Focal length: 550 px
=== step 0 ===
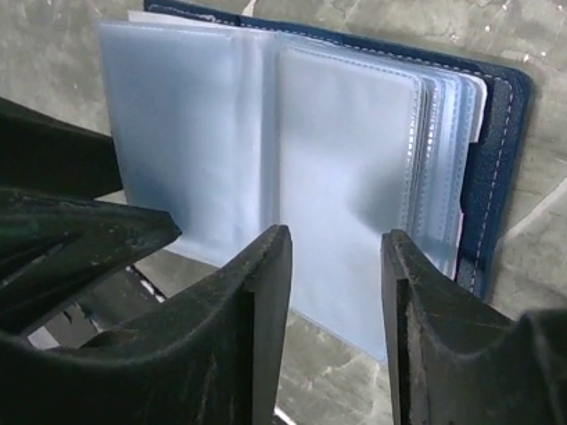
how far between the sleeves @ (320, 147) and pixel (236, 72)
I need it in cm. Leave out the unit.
3.7

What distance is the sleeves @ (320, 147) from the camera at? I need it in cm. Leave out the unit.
16.6

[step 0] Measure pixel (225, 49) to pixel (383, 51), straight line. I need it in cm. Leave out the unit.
5.1

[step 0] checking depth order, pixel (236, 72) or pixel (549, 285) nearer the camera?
pixel (549, 285)

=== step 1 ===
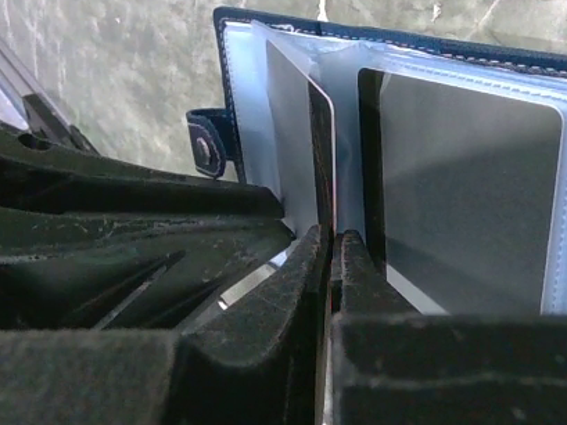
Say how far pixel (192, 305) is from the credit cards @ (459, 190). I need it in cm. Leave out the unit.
10.3

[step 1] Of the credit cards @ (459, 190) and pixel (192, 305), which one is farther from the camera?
pixel (192, 305)

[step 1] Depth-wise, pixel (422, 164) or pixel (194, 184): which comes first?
pixel (422, 164)

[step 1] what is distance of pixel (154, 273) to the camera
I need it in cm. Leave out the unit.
17.7

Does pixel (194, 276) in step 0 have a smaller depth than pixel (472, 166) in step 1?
no

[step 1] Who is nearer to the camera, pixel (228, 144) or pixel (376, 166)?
pixel (376, 166)

